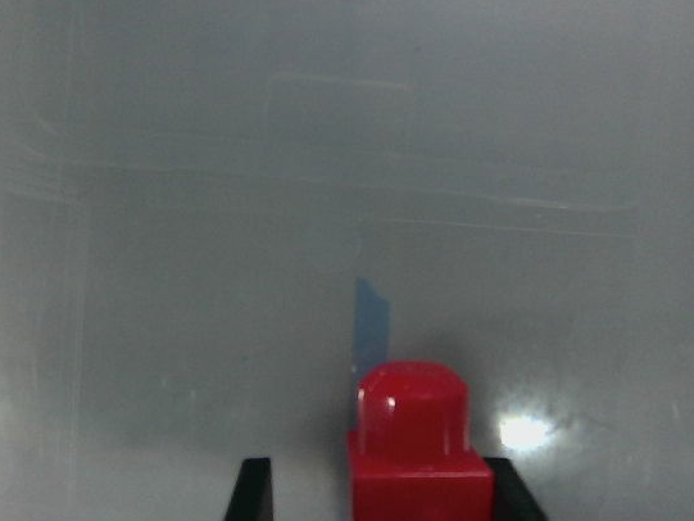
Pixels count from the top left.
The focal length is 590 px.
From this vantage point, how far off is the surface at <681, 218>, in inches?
6.6 in.
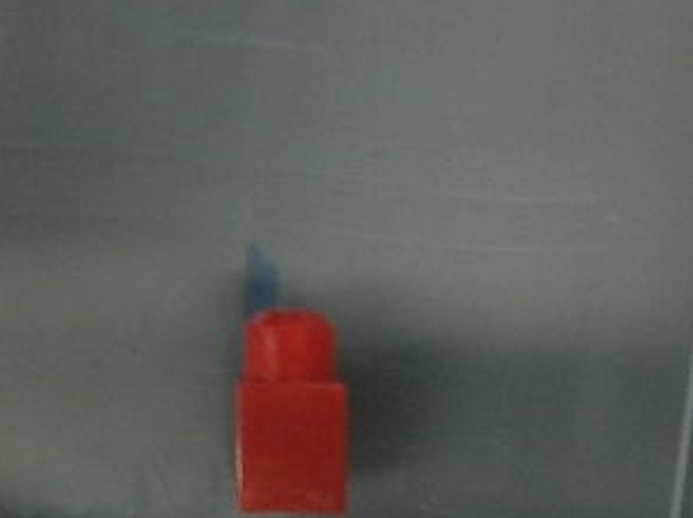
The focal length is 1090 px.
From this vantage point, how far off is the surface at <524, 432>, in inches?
13.8 in.
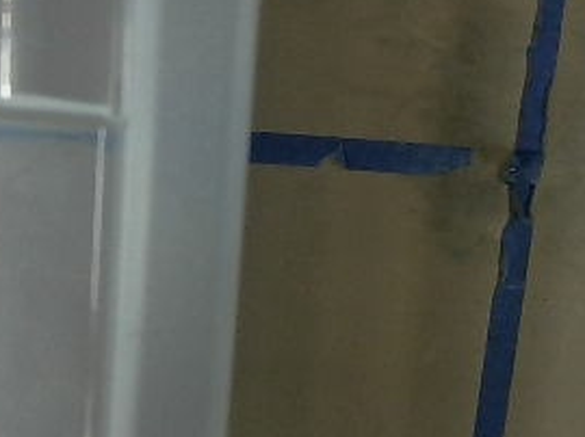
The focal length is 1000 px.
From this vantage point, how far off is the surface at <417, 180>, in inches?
12.2 in.
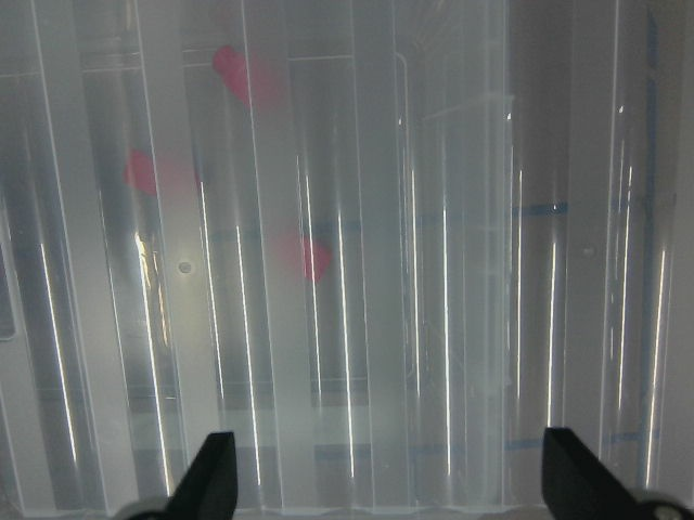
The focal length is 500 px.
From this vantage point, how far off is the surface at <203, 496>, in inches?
4.5 in.
